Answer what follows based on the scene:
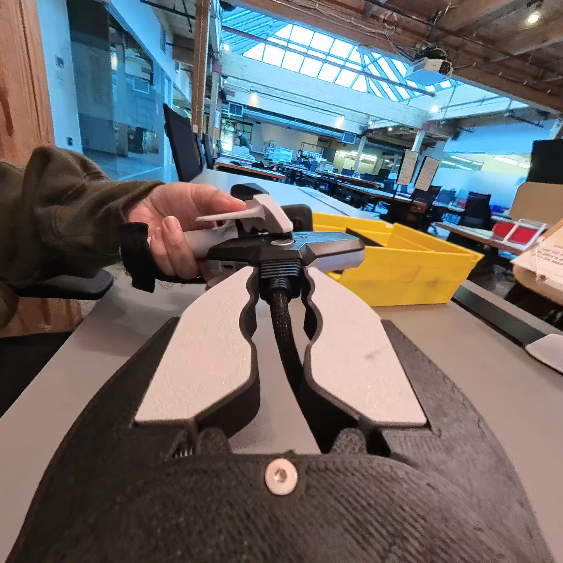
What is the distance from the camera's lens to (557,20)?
3.921 m

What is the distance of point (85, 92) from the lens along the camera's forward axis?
4.426 m

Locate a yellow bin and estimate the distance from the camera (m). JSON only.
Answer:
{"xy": [405, 265], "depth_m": 0.406}

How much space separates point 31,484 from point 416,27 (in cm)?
647.0

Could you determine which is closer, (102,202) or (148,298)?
(102,202)

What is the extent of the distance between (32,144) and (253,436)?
85.2 centimetres

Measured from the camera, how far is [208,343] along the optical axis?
0.083m

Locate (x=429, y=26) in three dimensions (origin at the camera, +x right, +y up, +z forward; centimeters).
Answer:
(233.2, 402.1, 442.1)

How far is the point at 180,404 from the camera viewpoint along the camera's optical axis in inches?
2.58

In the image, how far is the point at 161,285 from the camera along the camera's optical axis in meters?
0.363

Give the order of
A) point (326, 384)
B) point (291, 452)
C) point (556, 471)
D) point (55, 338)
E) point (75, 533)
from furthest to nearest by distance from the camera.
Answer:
point (55, 338), point (556, 471), point (291, 452), point (326, 384), point (75, 533)

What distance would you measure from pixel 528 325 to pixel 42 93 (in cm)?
117.6

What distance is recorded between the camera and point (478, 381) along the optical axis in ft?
1.016

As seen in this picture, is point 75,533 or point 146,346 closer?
point 75,533

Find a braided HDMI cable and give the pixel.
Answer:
(283, 321)

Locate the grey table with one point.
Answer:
(482, 401)

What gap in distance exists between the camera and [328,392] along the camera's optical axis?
69 mm

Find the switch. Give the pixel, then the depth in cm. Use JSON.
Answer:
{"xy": [328, 251], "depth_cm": 16.3}

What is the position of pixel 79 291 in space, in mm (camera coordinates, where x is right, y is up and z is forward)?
(-260, -15, 348)

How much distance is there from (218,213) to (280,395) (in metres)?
0.162

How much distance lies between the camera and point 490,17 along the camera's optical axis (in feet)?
13.410
